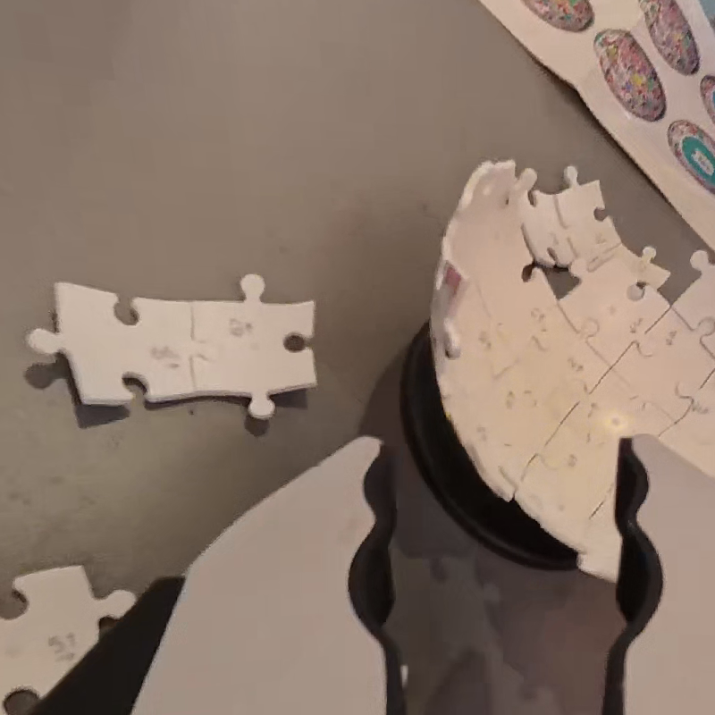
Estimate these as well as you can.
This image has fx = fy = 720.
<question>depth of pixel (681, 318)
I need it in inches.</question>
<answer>8.5 inches</answer>
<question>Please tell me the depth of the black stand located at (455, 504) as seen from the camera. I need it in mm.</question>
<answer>191 millimetres</answer>
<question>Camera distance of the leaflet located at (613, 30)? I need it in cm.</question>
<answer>34.3 centimetres</answer>
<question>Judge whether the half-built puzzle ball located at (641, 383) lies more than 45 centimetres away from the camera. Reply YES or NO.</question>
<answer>NO</answer>
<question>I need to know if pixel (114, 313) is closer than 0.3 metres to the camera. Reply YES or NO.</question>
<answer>YES</answer>
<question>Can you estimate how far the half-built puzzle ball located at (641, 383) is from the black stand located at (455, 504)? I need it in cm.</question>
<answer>7.3 centimetres</answer>
